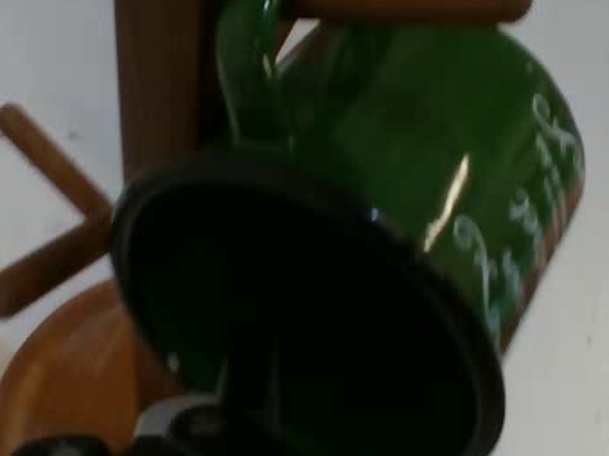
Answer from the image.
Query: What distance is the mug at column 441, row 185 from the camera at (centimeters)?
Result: Approximately 20.9 cm.
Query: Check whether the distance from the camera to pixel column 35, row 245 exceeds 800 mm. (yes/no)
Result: no
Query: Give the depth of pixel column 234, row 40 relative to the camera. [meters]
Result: 0.217 m or so.
